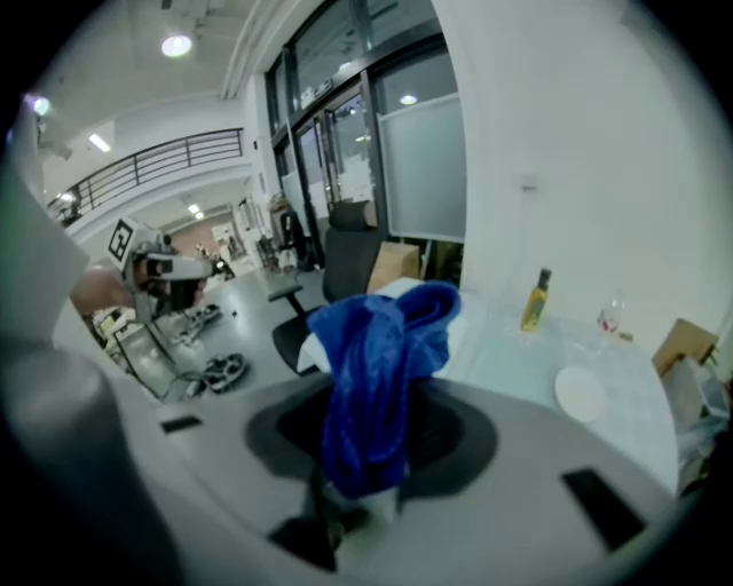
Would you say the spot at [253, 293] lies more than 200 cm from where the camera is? Yes
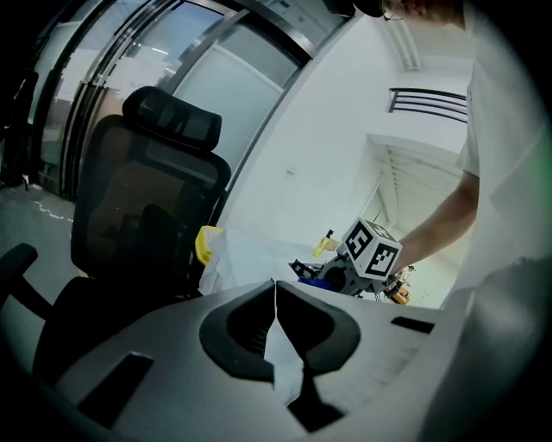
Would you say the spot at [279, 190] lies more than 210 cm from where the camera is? No
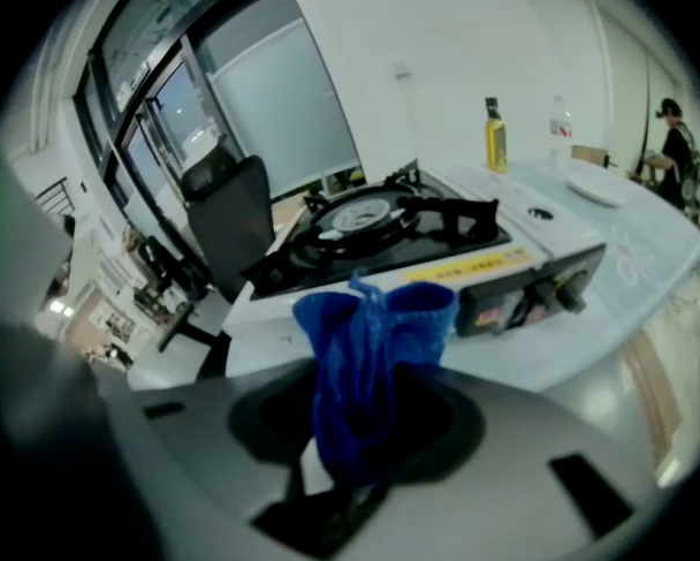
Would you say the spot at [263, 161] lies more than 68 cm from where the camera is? No
